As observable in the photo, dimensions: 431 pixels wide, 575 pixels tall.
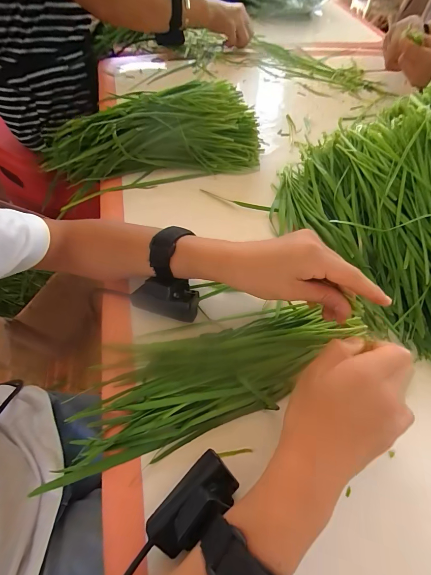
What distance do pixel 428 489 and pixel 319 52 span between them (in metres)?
0.931

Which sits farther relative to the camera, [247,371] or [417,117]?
[417,117]

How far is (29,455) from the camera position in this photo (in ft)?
1.087

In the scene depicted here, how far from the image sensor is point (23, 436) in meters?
0.334

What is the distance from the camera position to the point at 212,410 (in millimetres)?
257

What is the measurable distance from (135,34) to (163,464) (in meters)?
0.889

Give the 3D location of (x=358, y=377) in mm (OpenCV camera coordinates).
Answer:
(102, 64, 201)

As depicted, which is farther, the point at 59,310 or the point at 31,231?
the point at 59,310

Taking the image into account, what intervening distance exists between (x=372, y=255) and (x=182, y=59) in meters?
0.629

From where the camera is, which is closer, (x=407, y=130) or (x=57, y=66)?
(x=407, y=130)

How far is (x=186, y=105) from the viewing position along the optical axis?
426 mm

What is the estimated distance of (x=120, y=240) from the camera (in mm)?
302

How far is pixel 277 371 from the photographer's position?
271 millimetres

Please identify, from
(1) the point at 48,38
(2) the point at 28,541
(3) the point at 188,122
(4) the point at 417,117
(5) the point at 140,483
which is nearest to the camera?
(5) the point at 140,483

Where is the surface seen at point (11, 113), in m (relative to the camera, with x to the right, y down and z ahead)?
(-0.538, -0.458, 0.744)

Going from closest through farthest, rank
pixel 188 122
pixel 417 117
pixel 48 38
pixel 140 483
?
pixel 140 483 → pixel 417 117 → pixel 188 122 → pixel 48 38

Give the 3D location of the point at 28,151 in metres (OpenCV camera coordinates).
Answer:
(-0.568, -0.412, 0.858)

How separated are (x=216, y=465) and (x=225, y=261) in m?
0.168

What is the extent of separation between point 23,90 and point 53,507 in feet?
2.867

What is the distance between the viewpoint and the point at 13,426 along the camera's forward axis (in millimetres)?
331

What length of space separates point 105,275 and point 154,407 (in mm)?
159

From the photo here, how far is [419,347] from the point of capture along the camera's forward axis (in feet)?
1.015

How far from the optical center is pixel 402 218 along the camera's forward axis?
1.075 ft
